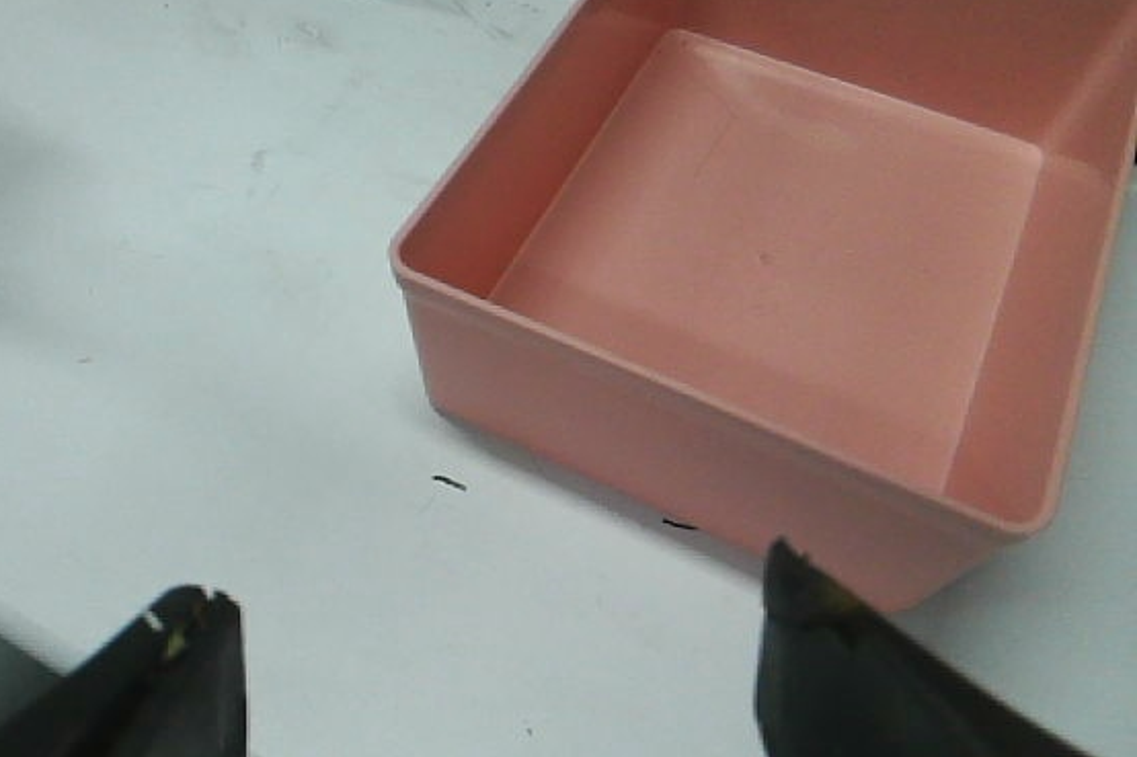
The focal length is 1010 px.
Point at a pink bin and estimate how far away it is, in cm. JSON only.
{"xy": [760, 263], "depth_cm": 49.9}
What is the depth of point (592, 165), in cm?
53.4
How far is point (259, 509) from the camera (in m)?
0.425
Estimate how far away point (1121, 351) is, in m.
0.475
